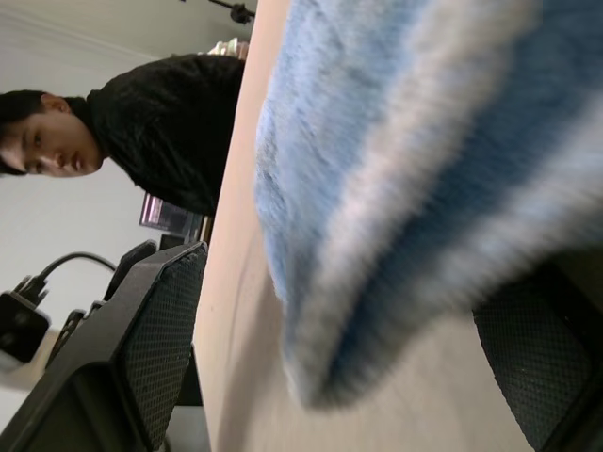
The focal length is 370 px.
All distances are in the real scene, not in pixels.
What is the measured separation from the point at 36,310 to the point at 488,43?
0.33m

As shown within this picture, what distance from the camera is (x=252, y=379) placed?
0.26 metres

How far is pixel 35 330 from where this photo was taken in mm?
269

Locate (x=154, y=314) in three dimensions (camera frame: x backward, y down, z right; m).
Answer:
(-0.067, 0.016, -0.026)

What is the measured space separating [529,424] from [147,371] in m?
0.07

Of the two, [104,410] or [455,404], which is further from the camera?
[455,404]

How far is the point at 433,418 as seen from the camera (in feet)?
0.33

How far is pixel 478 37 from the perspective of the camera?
67 mm

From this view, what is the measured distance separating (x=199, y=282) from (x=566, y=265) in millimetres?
76

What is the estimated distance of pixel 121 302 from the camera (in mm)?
65

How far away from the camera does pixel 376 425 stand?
0.407 ft

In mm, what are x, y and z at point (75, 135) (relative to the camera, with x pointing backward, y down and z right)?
(-900, -221, -540)

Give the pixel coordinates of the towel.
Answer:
[405, 160]

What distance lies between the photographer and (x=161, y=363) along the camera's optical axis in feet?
0.23

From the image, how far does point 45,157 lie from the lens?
888mm

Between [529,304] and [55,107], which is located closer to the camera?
[529,304]

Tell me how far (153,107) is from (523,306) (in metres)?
0.94

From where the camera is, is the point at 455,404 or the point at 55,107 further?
the point at 55,107
